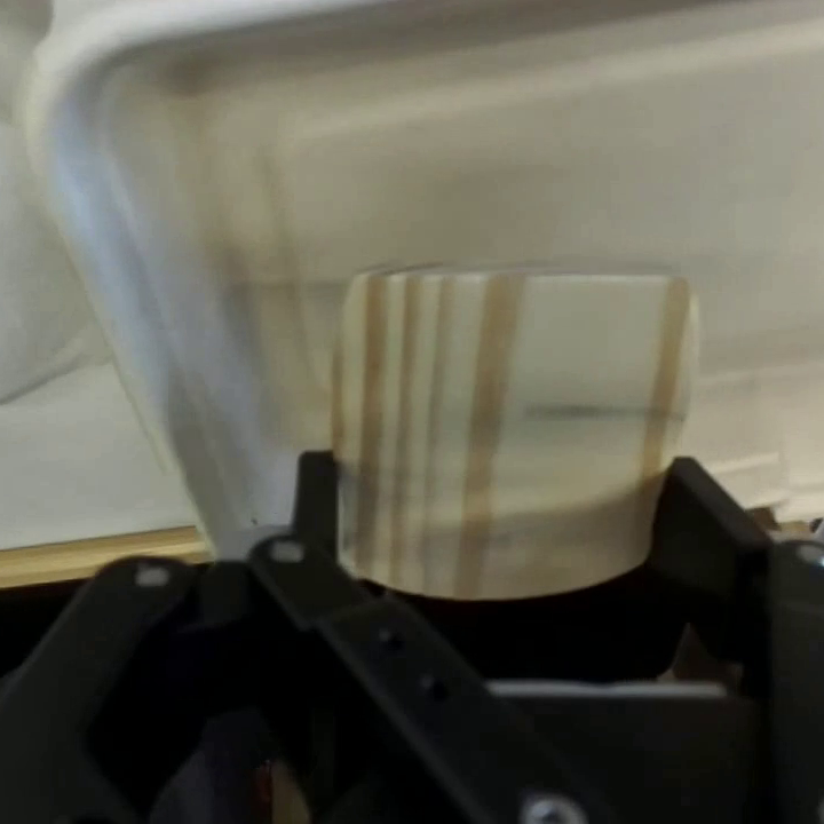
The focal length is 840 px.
- width of the wooden plaque: 2.6 inches
- farther one between the lunch pack and the wooden plaque: the lunch pack
